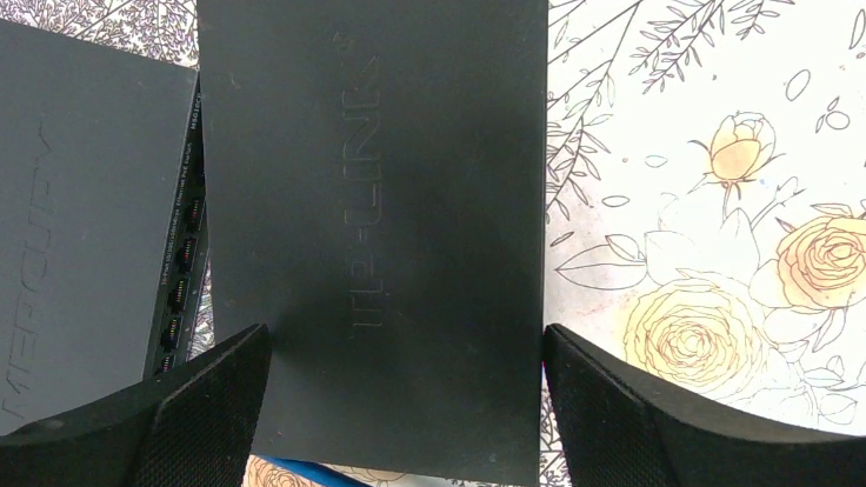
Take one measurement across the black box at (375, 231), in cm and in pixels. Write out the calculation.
Actual span ≈ 9.6 cm
Edge pixels: (212, 231), (543, 231)
Span in pixels = 543 − 212 = 331 px
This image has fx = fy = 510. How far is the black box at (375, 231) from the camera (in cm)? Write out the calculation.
Distance from the camera = focal length × actual span / span in pixels = 510 × 9.6 / 331 = 14.8 cm
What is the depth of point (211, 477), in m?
0.105
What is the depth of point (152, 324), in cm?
16.2
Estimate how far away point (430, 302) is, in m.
0.140
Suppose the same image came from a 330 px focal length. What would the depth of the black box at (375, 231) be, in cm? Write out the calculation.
Distance from the camera = focal length × actual span / span in pixels = 330 × 9.6 / 331 = 9.6 cm
